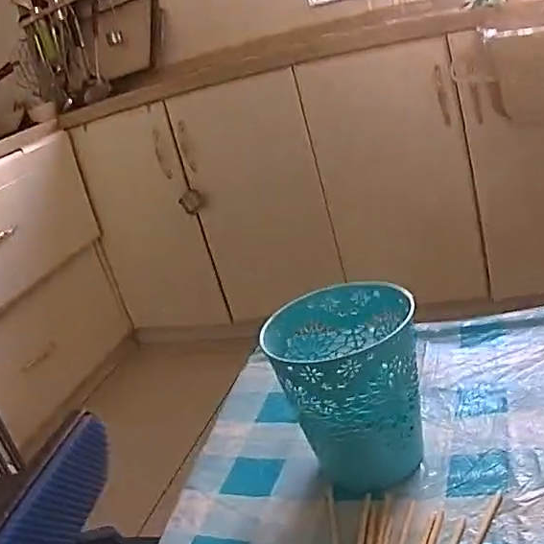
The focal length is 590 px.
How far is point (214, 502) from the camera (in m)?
0.526
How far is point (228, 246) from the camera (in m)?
1.589
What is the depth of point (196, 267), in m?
1.638
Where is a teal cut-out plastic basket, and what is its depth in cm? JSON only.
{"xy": [341, 376], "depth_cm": 44.6}
